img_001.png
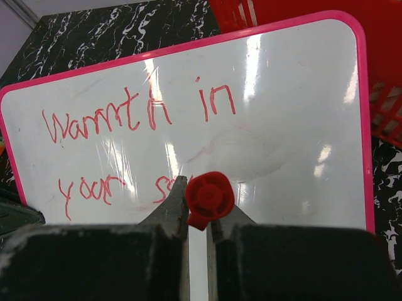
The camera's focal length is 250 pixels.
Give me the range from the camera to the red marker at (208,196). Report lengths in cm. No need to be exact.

8 centimetres.

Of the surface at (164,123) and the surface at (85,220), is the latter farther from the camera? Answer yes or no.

Yes.

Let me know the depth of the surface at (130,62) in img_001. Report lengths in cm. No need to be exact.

22 centimetres.

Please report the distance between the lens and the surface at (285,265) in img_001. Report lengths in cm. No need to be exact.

3 centimetres.

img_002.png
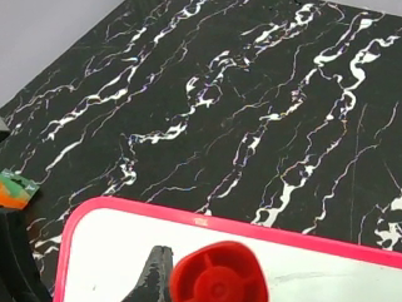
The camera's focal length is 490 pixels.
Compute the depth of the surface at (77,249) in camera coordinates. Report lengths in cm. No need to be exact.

25 centimetres.

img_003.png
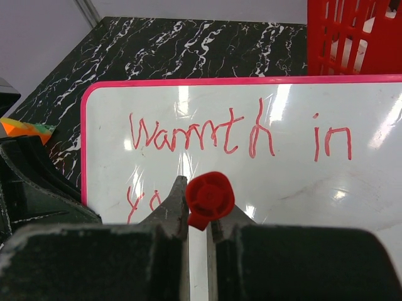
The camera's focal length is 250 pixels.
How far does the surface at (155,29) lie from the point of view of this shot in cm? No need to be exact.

63 centimetres.

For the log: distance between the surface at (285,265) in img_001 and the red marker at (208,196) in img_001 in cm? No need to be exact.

5 centimetres.

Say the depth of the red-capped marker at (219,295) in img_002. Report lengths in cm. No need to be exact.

8 centimetres.

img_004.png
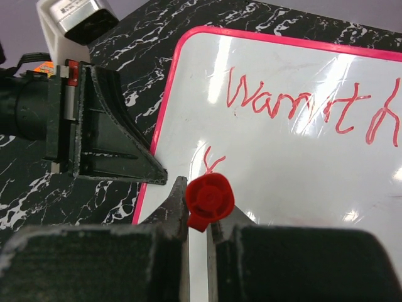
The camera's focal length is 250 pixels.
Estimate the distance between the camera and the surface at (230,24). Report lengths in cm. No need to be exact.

56 centimetres.

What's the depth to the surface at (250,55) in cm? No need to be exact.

21 centimetres.

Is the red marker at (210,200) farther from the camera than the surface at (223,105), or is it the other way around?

The surface at (223,105).

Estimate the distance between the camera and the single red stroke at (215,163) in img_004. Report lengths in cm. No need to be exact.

22 centimetres.

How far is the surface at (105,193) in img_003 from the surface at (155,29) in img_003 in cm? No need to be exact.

53 centimetres.

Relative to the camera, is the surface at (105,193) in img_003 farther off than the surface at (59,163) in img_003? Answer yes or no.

No.

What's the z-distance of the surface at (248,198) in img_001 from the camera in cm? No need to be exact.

21 centimetres.

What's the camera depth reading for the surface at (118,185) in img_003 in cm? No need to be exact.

25 centimetres.

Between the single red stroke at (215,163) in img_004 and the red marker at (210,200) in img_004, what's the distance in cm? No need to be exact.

15 centimetres.

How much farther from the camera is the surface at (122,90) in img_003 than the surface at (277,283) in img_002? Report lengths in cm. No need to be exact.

3 centimetres.

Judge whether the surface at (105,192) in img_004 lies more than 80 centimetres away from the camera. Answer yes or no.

No.

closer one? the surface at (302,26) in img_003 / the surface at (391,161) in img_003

The surface at (391,161) in img_003.

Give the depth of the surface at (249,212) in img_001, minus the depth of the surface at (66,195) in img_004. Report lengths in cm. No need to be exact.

-14 centimetres.

